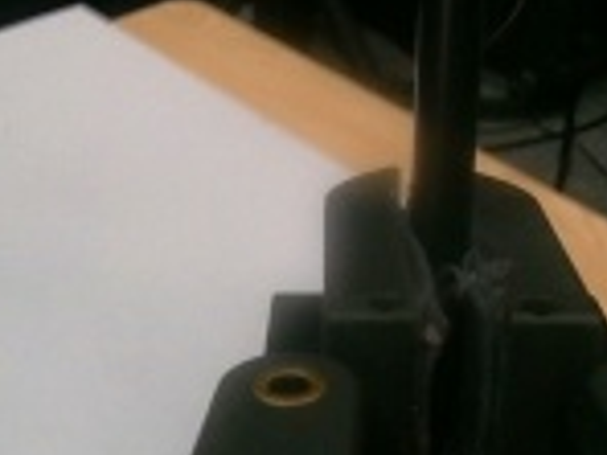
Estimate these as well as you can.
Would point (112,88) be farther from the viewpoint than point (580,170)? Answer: no
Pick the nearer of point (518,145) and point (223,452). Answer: I'd say point (223,452).
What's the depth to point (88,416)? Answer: It's about 0.367 meters away.
